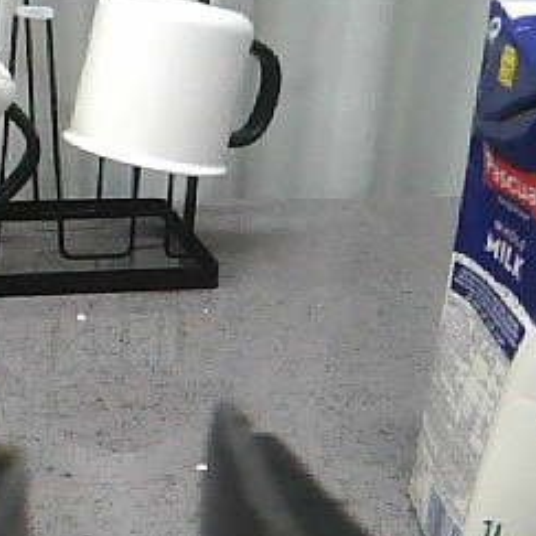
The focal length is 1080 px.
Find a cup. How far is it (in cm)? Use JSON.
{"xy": [164, 67], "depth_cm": 55.8}
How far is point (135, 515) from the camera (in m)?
0.430
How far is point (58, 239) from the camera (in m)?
0.709
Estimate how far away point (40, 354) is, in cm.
55.7
